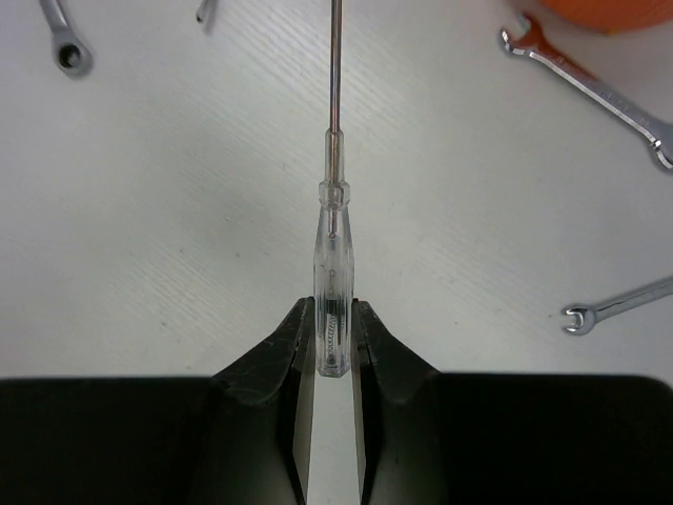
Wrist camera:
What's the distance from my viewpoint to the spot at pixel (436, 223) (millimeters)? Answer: The camera's distance to the spot at pixel (436, 223) comes out to 274 mm.
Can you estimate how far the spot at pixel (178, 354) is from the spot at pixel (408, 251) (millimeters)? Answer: The actual distance between the spot at pixel (408, 251) and the spot at pixel (178, 354) is close to 175 mm.
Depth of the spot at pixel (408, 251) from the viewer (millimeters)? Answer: The z-distance from the camera to the spot at pixel (408, 251) is 277 mm.
